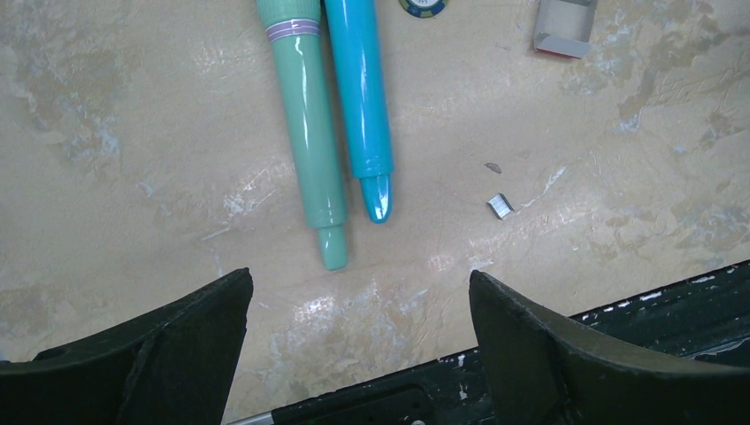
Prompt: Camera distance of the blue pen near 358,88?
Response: 259 millimeters

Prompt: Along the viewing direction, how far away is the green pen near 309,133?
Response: 263 millimeters

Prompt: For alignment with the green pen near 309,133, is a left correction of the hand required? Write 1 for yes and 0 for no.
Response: 1

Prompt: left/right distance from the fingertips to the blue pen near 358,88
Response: left: 7 millimeters

